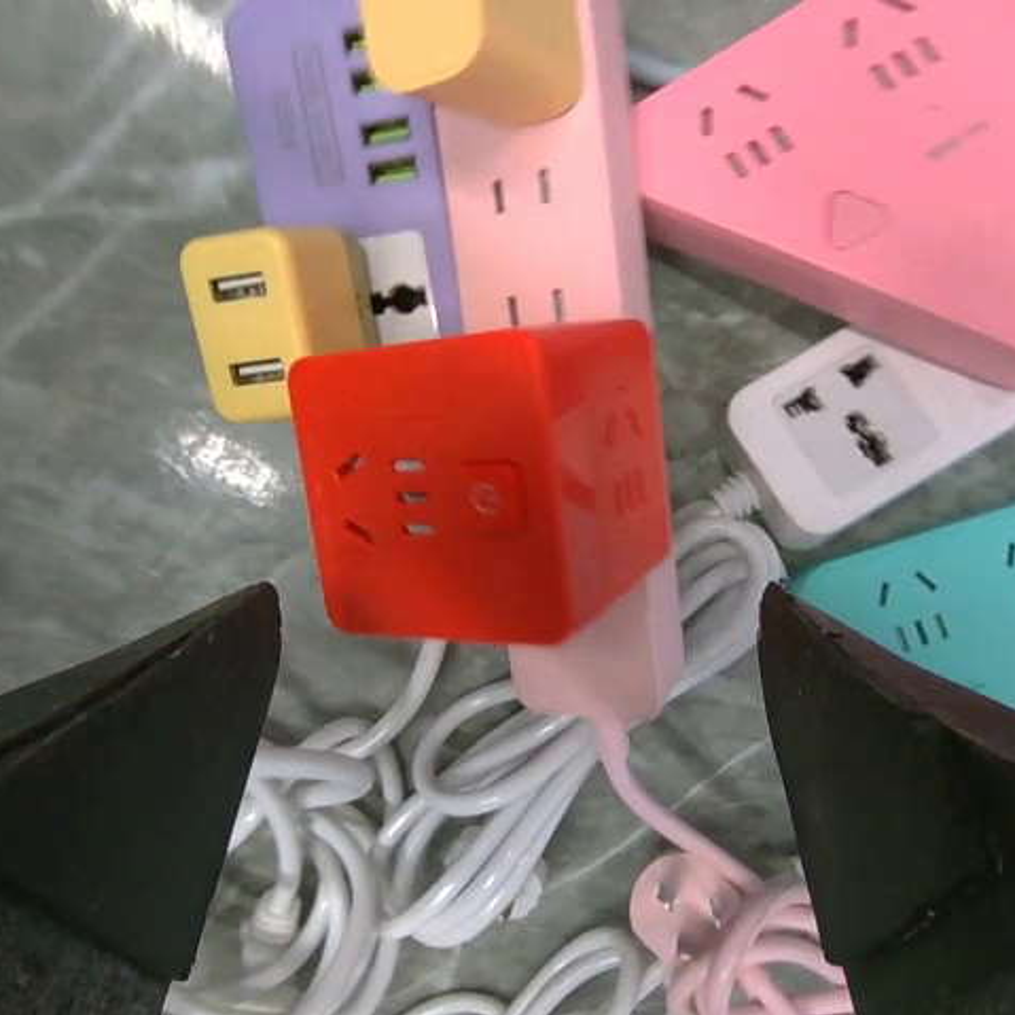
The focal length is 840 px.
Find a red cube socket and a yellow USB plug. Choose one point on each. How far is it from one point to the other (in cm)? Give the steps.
Red cube socket: pixel (488, 482), depth ≈ 15.1 cm
Yellow USB plug: pixel (501, 62), depth ≈ 16.0 cm
Difference across the image ≈ 8.1 cm
Depth difference = 16.0 - 15.1 = 0.9 cm
Distance = √(difference across the image² + depth difference²) = √(8.1² + 0.9²) = 8.1 cm
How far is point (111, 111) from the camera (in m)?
0.23
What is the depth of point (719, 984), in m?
0.24
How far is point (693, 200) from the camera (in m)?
0.21
